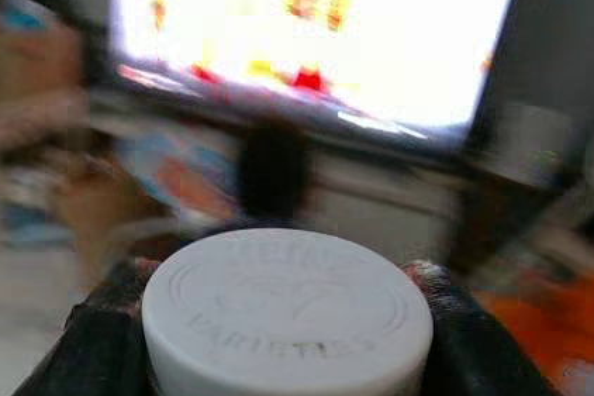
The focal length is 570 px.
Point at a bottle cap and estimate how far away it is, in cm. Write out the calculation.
Position in the image: (289, 337)
Edges: (152, 367), (422, 367)
Size in the image = 422 − 152 = 270 px
True size ≈ 3.1 cm
Distance = focal length × true size ÷ size in the image = 570 × 3.1 ÷ 270 = 6.5 cm
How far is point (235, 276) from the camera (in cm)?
7.7
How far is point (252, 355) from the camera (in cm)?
6.3
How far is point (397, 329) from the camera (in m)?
0.068
